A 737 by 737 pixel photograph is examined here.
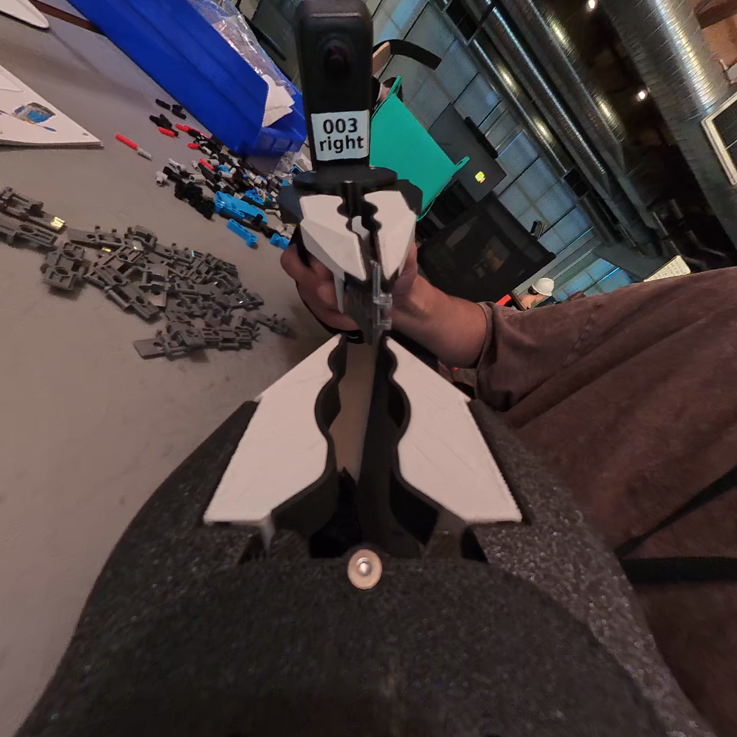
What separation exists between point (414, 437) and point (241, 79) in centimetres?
52.8

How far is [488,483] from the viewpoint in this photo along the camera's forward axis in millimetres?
70

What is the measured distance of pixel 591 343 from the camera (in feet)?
1.210

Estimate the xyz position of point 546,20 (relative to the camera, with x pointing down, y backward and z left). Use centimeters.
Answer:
(-415.4, -368.7, -212.6)

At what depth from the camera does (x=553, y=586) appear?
53 mm

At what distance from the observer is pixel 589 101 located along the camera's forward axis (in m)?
3.972

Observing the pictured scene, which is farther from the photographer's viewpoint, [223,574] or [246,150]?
[246,150]

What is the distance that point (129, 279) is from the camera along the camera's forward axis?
0.204m

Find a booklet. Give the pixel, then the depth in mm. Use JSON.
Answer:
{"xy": [40, 123], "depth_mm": 229}

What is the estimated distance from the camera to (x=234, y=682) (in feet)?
0.132

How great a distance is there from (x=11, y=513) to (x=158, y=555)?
10.8cm

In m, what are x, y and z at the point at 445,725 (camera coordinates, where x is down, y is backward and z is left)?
(0.043, -0.037, -0.009)

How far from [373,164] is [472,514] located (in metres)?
1.501

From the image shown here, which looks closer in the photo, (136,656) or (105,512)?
(136,656)

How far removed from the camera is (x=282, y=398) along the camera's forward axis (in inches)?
3.73

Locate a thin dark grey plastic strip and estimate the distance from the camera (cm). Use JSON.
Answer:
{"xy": [376, 311], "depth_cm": 12.9}

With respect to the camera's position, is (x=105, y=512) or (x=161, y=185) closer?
(x=105, y=512)

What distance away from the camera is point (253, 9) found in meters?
3.827

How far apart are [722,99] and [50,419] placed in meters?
4.490

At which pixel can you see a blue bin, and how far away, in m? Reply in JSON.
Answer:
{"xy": [191, 60], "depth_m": 0.394}
